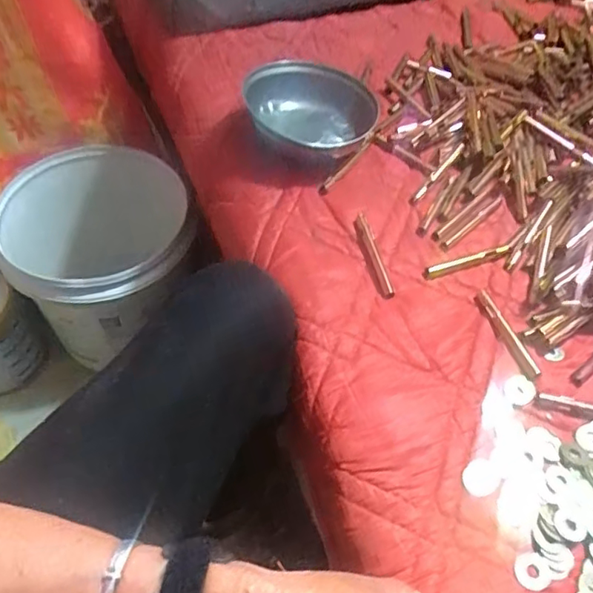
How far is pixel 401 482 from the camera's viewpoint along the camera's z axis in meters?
0.394

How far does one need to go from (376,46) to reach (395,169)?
22.7 centimetres

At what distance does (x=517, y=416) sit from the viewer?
433 millimetres

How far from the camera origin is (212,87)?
62.2cm

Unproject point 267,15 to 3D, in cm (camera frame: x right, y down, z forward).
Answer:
(-3.8, -36.5, 72.3)

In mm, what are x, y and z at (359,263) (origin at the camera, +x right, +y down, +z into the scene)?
(58, -30, 512)

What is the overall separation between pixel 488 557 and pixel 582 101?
52.3cm

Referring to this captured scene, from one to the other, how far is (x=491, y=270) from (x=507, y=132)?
17.6 centimetres

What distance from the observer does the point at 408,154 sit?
593 mm

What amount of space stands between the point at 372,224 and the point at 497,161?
15.4 centimetres

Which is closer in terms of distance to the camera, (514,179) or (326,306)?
(326,306)

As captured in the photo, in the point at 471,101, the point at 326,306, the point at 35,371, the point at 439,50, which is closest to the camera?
the point at 326,306

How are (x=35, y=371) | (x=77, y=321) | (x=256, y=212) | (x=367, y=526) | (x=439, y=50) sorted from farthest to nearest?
(x=35, y=371)
(x=77, y=321)
(x=439, y=50)
(x=256, y=212)
(x=367, y=526)

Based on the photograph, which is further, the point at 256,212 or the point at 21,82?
the point at 21,82

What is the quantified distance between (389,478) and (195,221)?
42.8 cm

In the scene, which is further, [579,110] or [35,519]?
[579,110]

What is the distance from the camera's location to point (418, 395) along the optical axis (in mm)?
437

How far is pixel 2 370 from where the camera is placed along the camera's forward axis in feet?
2.815

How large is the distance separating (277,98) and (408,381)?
344 millimetres

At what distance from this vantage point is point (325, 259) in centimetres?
50.8

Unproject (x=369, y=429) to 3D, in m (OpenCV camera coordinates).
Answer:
(0.054, 0.099, 0.414)

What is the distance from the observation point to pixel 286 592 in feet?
0.885

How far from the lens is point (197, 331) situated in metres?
0.421
